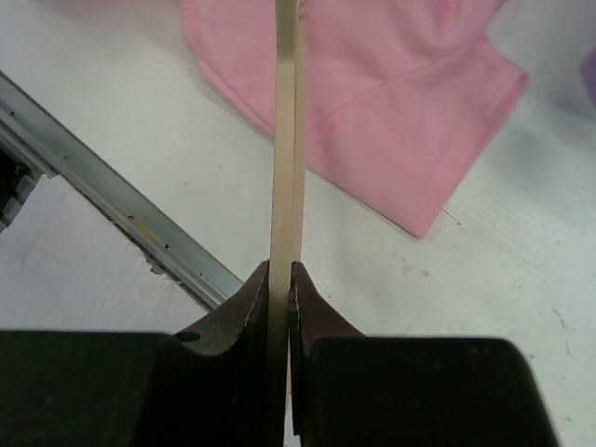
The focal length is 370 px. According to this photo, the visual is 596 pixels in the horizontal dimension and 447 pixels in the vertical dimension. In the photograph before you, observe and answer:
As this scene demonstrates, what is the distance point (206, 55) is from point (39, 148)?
0.215m

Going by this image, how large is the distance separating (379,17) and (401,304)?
0.244 metres

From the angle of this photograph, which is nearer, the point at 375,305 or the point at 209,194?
the point at 375,305

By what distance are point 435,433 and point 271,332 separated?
0.269 feet

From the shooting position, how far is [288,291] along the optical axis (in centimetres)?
11.4

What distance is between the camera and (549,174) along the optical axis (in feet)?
0.913

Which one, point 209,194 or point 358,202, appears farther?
point 209,194

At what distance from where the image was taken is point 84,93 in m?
0.373

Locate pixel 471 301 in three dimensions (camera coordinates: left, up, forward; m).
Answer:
(-0.138, -0.058, 0.289)

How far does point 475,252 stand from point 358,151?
0.126 meters

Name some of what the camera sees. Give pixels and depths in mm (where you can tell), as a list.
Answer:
- hanger (287, 141)
- t-shirt (391, 92): 306 mm

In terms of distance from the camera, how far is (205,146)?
0.342m

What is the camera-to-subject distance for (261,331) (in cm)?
10.4

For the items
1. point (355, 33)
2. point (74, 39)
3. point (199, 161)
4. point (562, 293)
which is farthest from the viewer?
point (74, 39)

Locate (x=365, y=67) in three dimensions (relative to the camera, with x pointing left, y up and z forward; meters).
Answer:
(-0.058, 0.138, 0.311)

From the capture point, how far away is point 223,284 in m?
0.337

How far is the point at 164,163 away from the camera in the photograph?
351mm

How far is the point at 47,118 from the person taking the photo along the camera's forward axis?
0.389 metres
